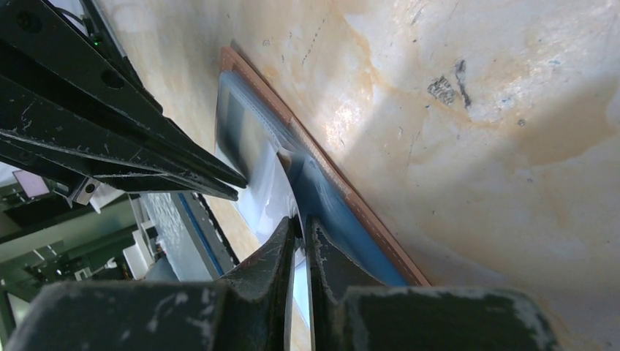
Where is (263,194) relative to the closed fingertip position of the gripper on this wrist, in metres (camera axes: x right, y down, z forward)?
(-0.021, -0.012, 0.021)

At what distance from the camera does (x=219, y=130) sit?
203mm

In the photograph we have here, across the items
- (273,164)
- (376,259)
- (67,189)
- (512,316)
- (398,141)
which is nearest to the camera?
(512,316)

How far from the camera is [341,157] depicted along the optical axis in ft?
0.411

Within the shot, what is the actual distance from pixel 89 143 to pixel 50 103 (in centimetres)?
2.0

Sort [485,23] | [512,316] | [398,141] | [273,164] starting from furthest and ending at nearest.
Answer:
[273,164] → [398,141] → [485,23] → [512,316]

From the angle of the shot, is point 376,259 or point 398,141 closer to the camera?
point 398,141

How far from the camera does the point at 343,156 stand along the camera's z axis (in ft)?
0.406

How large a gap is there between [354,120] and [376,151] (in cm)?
1.4

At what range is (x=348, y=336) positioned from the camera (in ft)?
0.101

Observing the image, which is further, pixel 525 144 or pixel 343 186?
pixel 343 186

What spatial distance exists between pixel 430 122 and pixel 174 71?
23.6 centimetres

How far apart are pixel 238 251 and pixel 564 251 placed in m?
0.260

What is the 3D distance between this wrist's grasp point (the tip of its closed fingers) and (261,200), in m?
0.035

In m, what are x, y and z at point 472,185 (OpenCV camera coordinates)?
(0.044, 0.002, 0.085)

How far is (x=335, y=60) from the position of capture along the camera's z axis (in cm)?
10.9

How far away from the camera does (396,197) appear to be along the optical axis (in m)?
0.109

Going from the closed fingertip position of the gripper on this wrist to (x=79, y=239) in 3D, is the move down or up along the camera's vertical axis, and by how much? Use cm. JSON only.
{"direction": "down", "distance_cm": 100.5}

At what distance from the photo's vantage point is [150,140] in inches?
5.99

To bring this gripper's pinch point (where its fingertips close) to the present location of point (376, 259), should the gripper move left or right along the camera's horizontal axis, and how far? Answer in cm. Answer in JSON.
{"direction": "right", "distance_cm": 2.9}

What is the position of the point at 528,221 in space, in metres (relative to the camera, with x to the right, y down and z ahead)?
(0.053, 0.011, 0.076)

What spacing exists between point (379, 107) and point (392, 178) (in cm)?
2.4

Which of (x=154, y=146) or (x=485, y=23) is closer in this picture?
(x=485, y=23)

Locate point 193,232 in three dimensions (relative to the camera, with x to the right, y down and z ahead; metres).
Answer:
(-0.149, 0.069, 0.401)

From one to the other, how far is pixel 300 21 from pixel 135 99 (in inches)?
3.39

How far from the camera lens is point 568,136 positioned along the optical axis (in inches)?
2.52

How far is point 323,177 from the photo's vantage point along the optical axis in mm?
134
